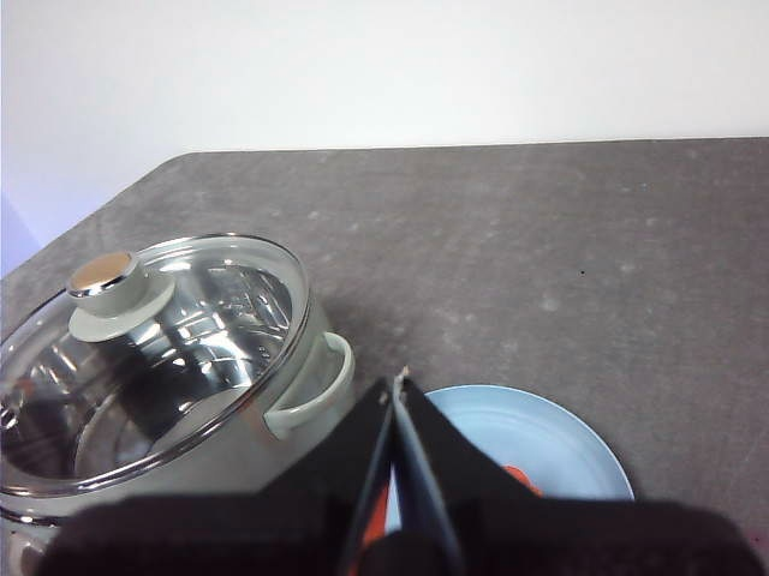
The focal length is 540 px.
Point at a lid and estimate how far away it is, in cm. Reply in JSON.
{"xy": [115, 372], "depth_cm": 42.7}
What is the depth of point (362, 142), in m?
0.878
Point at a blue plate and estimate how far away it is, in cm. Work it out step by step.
Location: (522, 429)
Edges: (516, 466), (557, 406)
Size in the image = √((557 - 516)² + (466 - 406)²) = 73 px
Physical size ≈ 5.3 cm
Depth = focal length · physical size / size in the image = 540 · 5.3 / 73 = 39.2 cm
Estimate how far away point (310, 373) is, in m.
0.346
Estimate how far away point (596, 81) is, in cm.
68.7
